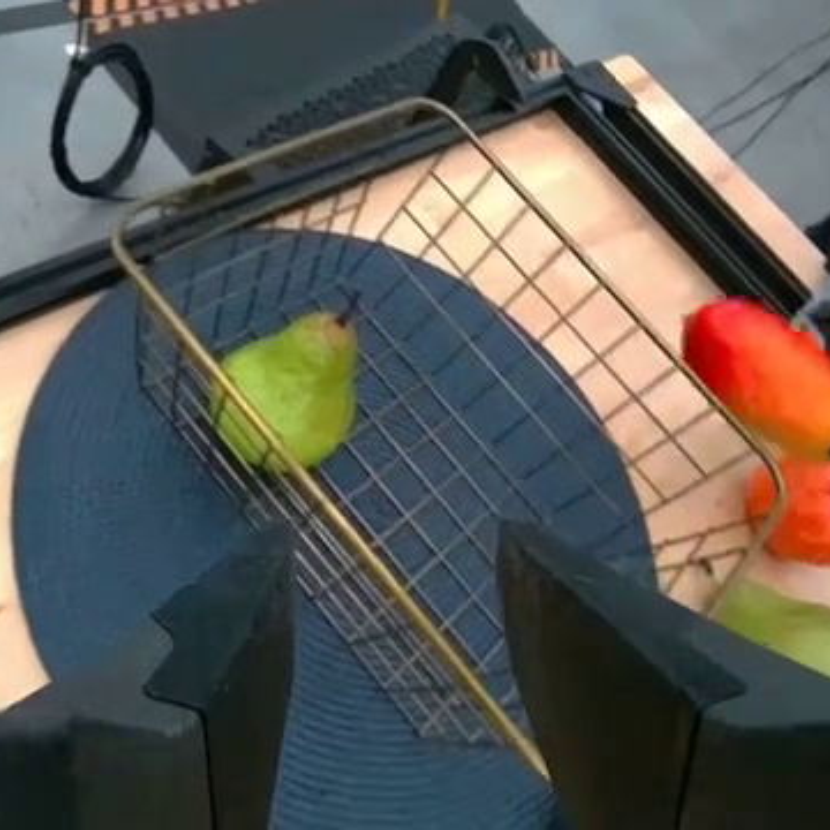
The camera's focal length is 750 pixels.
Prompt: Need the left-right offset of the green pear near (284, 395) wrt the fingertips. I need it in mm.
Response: Left: 31 mm.

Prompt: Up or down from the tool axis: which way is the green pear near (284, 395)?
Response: Down.

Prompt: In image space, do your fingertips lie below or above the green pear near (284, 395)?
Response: Below.

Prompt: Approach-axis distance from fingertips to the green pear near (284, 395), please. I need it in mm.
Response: 241 mm.

